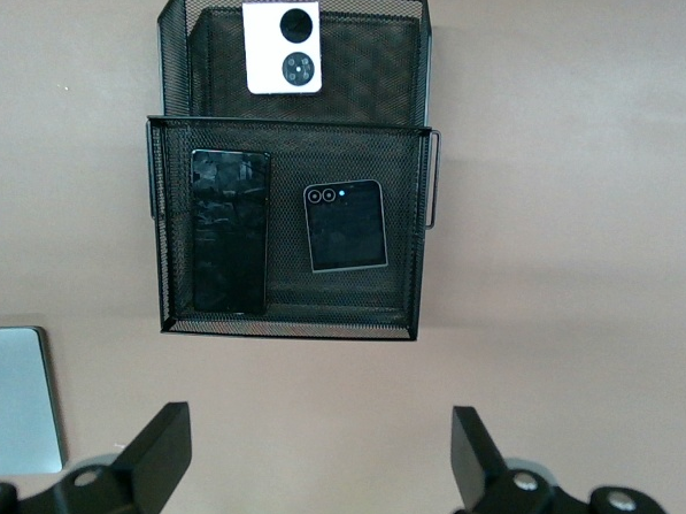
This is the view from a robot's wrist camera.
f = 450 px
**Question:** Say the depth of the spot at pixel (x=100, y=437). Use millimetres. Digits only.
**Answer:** 622

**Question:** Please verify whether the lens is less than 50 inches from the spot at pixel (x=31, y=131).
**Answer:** Yes.

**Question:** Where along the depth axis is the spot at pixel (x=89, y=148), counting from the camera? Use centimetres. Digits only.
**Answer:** 54.0

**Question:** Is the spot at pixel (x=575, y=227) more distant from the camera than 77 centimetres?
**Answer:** No.

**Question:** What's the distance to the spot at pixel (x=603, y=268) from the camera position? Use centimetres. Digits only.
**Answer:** 56.2

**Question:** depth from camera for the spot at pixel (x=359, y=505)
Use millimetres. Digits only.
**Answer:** 641

